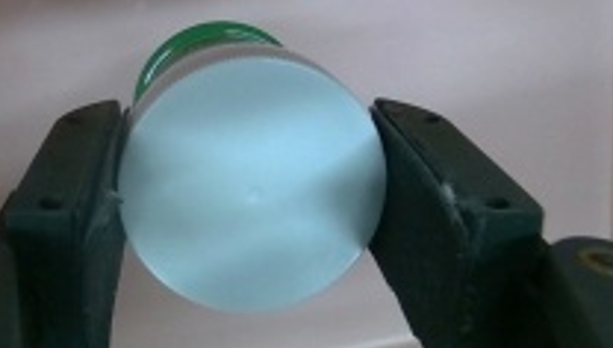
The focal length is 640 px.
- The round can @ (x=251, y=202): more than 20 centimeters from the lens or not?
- no
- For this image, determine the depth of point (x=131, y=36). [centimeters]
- Somewhere near 17.4 centimeters.
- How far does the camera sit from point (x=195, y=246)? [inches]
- I'd say 3.7 inches.
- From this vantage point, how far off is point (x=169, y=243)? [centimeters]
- Roughly 9.4 centimeters from the viewpoint.
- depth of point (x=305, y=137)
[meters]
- It's about 0.094 meters away.
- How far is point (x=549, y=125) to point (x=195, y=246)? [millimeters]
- That's roughly 159 millimeters.
